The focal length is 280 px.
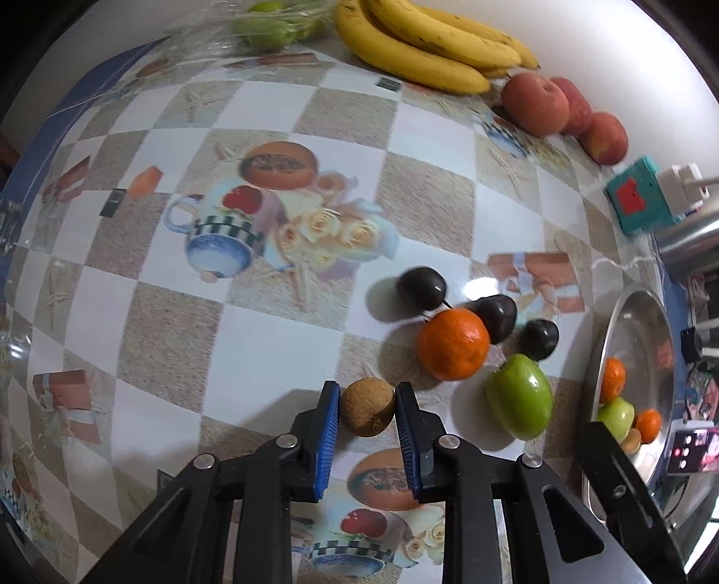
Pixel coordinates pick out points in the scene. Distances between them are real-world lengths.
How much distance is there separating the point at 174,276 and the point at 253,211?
0.059 m

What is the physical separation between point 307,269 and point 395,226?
0.184ft

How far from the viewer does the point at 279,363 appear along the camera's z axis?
132 mm

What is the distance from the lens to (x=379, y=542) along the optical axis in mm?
121

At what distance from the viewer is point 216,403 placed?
0.123 meters

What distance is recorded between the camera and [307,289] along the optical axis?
5.52 inches

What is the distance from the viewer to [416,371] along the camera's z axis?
14.2 cm

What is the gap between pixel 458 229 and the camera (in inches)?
6.24

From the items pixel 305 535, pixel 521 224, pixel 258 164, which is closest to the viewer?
pixel 305 535

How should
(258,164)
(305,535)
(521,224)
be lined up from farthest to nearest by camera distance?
(521,224) → (258,164) → (305,535)

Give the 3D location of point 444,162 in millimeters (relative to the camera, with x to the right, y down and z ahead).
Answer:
(56, -106, 164)

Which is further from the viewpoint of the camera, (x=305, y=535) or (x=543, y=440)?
(x=543, y=440)

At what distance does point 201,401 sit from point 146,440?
0.165 feet

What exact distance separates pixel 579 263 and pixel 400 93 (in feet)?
0.671

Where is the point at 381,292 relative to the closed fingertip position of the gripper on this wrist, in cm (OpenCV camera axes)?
(1.0, -4.7, 1.6)

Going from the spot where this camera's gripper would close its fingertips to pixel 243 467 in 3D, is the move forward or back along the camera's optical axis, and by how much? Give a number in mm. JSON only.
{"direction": "back", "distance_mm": 61}

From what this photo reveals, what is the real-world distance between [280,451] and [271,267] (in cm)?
9.7

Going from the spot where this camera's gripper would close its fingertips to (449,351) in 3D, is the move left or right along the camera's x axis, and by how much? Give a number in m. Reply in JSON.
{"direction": "right", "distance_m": 0.038}

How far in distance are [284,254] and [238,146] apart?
0.299ft

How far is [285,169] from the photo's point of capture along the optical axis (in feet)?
0.484

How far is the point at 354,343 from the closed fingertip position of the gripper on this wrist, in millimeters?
23

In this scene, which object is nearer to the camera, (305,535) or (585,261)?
(305,535)

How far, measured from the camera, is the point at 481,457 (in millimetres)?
69

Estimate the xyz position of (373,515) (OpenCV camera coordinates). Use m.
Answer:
(0.005, 0.111, 0.125)

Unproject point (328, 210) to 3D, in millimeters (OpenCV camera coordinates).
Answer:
(-20, -61, 148)

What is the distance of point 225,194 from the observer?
140 millimetres

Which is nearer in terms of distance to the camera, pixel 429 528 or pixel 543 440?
pixel 429 528
